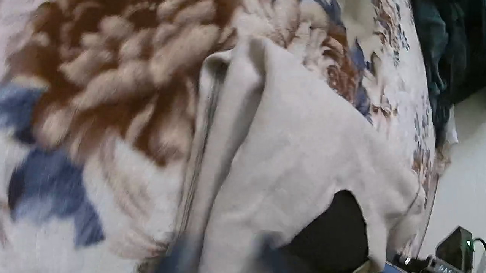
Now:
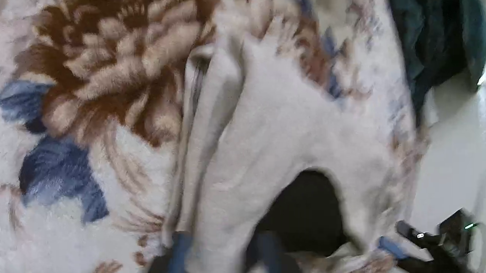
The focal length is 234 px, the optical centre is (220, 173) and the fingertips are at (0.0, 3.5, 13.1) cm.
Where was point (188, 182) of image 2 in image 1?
[198, 204]
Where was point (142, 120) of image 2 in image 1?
[146, 135]
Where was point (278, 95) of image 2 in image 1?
[305, 109]
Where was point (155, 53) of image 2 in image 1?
[165, 57]
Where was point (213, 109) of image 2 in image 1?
[231, 123]
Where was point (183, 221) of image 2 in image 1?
[189, 248]
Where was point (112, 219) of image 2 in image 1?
[109, 244]
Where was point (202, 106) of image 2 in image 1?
[218, 118]
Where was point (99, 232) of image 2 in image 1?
[94, 256]
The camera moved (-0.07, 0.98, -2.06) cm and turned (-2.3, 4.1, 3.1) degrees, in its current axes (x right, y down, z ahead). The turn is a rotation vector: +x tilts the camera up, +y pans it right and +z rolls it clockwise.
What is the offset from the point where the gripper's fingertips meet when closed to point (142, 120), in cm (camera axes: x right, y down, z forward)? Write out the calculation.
Match in image 1: (146, 135)
Lens distortion: too large to triangulate
Depth by eye ≈ 13.7 cm
Right of the camera ≈ -4.8 cm
Down from the camera ≈ -3.3 cm
From the fingertips = (right, down, depth) - fingertips = (-4.8, -3.3, 13.7) - (0.0, 3.5, 13.1) = (-4.8, -6.8, 0.6) cm
Would the fingertips close on that exact spot? no
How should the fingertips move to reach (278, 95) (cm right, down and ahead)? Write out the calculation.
Match in image 1: (305, 109)
Lens distortion: small
With the camera's turn undone = (305, 109) rotated by (2.3, -4.1, -3.1) degrees = (284, 96)
Disparity in x = 284 - 278 = 6 px, too small to triangulate
Depth by eye ≈ 16.9 cm
Right of the camera ≈ 4.5 cm
Down from the camera ≈ -6.0 cm
From the fingertips = (right, down, depth) - fingertips = (4.5, -6.0, 16.9) - (0.0, 3.5, 13.1) = (4.5, -9.5, 3.8) cm
Would the fingertips close on that exact spot? no
